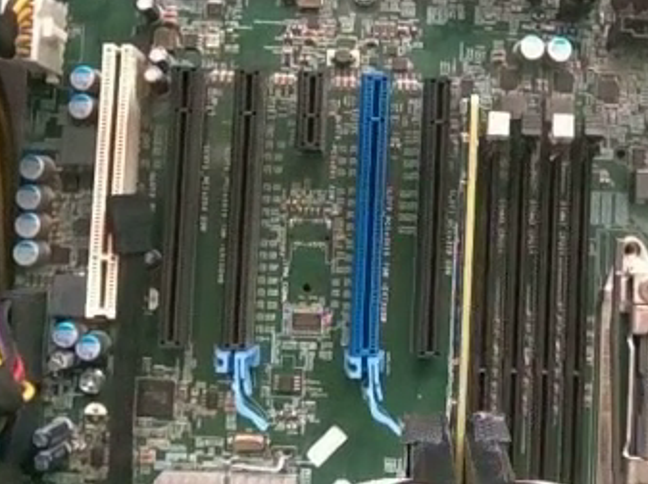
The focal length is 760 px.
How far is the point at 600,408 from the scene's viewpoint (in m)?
0.245

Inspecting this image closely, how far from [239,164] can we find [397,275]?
6.3cm

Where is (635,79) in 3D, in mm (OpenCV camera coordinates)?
(106, -55, 244)

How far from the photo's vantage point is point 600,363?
24.5 centimetres

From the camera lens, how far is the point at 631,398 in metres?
0.242

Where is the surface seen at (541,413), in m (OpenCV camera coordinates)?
(0.071, 0.056, 0.245)

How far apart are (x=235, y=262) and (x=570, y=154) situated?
114mm

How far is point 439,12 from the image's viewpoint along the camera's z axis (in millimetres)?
249

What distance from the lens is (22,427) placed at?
245 millimetres

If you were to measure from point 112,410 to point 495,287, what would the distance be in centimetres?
12.7

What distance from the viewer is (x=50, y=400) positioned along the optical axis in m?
0.259

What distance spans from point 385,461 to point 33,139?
15.7cm

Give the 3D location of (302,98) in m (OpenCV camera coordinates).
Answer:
(-0.006, -0.046, 0.242)

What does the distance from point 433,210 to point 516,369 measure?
59 millimetres

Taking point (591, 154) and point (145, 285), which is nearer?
point (591, 154)

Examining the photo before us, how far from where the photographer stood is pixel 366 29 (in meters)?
0.250

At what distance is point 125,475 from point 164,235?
0.258 feet

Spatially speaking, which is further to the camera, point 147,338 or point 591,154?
point 147,338

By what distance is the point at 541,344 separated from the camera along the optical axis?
0.800 ft

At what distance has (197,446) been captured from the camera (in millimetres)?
256
